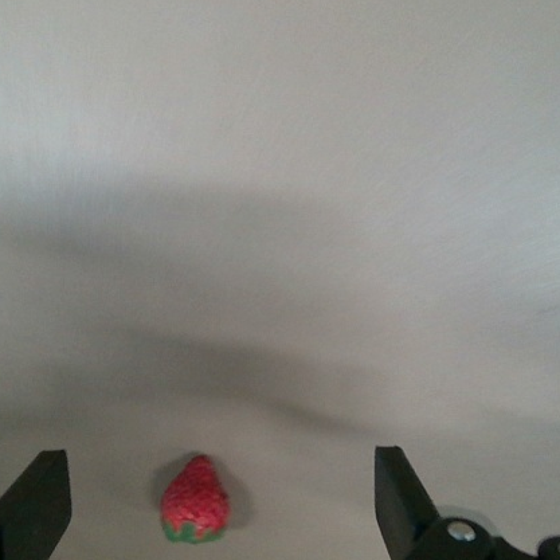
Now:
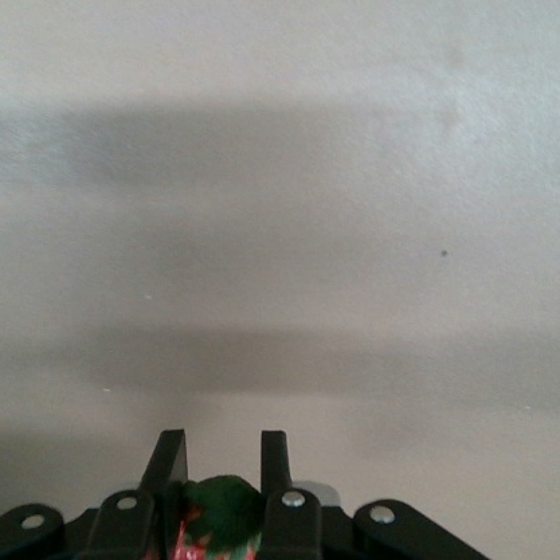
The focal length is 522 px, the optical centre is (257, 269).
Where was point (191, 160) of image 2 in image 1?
out of view
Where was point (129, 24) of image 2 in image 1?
out of view
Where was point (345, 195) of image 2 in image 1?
out of view
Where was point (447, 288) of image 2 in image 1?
out of view
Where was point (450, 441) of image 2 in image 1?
out of view
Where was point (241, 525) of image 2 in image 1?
moved
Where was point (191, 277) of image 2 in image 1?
out of view
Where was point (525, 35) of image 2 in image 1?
out of view
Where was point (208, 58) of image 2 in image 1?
out of view
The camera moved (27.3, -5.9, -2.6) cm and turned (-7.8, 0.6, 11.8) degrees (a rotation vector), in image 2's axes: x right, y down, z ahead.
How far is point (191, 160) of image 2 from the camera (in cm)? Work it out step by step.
Match in image 1: out of view, so can't triangulate
Depth ≈ 20.9 cm
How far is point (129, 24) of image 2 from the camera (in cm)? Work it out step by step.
Match in image 1: out of view, so can't triangulate
Depth ≈ 19.9 cm
